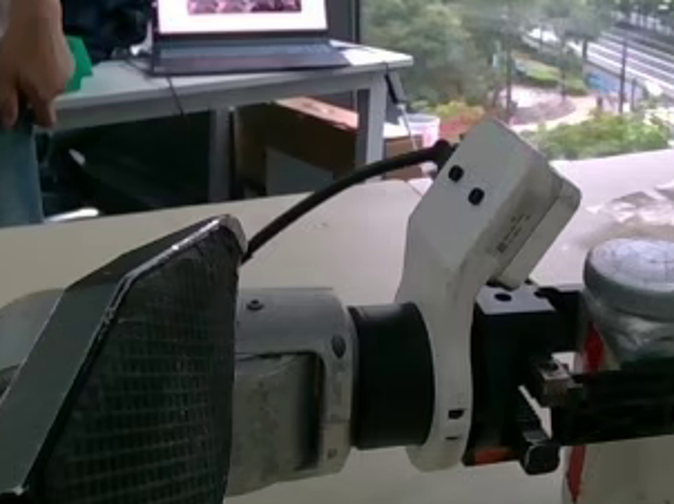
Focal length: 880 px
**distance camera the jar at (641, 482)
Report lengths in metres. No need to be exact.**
Maybe 0.33 m.

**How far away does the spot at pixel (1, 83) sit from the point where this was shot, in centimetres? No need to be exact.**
Around 99 cm.

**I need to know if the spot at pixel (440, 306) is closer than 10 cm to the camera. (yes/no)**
No.

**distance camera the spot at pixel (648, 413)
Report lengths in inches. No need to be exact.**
Depth: 12 in.

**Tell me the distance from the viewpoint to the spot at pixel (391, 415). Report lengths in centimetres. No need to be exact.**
29 cm, roughly.

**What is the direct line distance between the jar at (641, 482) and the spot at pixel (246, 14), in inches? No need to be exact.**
I'd say 46 in.

